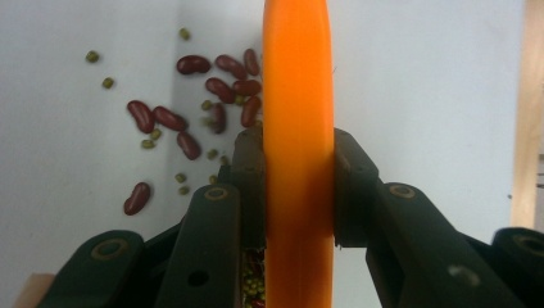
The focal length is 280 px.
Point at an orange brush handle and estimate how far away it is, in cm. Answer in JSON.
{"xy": [297, 60], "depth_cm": 7.4}
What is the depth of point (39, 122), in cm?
11.3
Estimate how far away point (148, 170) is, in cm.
13.1
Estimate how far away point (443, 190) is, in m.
0.22
